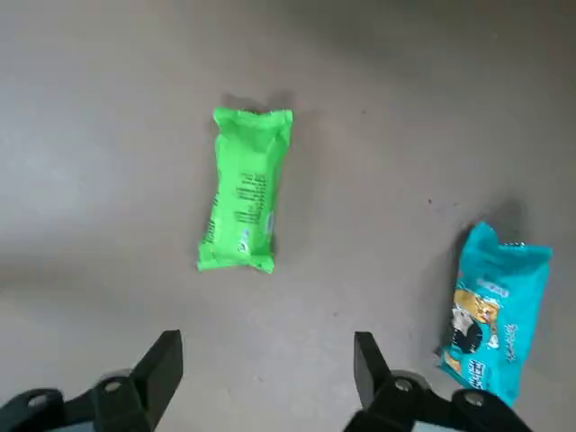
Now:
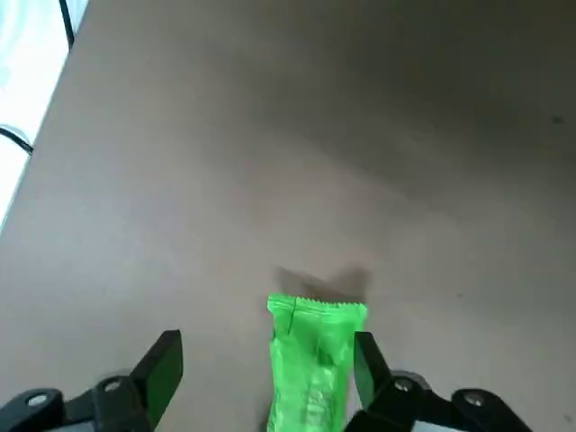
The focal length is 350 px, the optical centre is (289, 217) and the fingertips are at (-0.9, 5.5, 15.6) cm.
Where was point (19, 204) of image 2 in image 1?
out of view
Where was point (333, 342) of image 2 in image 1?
[265, 138]
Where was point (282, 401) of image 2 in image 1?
[223, 179]
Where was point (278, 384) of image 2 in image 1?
[220, 167]
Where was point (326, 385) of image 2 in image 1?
[259, 167]
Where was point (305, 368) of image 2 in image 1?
[242, 155]
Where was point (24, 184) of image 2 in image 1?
out of view
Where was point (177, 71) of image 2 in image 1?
out of view
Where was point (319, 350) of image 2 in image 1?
[254, 143]
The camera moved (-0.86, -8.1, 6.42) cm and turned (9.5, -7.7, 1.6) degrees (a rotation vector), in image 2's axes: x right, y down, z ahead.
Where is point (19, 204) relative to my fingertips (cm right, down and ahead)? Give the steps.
Match in image 1: out of view, so can't triangulate
Depth ~ 27.0 cm
Right of the camera ~ -21.1 cm
Down from the camera ~ -1.0 cm
From the fingertips = (right, down, depth) - fingertips = (-21.1, -1.0, 27.0) - (-0.9, 5.5, 15.6) = (-20.2, -6.5, 11.4) cm
If I closed now, would that point be between the fingertips? no
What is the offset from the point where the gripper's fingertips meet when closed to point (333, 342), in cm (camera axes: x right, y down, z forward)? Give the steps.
Match in image 1: (265, 138)
Lens distortion: small
With the camera's turn undone = (265, 138) rotated by (-9.5, 7.7, -1.6) degrees = (311, 197)
Shift in y = 197 - 342 = -145 px
Pixels from centre = 197 - 217 = -20 px
Depth = (focal length * move down - pixels from centre * move ahead) / shift = (350 * (-8.1) - (-20) * 6.42) / (-145) = (-2835 - (-128.4)) / (-145) = -2706.6 / (-145) = 18.7 cm
Right of the camera = (x - centre x) * depth / focal length = (333 - 289) * 18.7 / 350 = 2.4 cm
Down from the camera = (y - centre y) * depth / focal length = (342 - 217) * 18.7 / 350 = 6.7 cm
From the fingertips = (right, down, depth) - fingertips = (2.4, 6.7, 18.7) - (-0.9, 5.5, 15.6) = (3.3, 1.2, 3.1) cm
If I closed now, would that point be between the fingertips? no
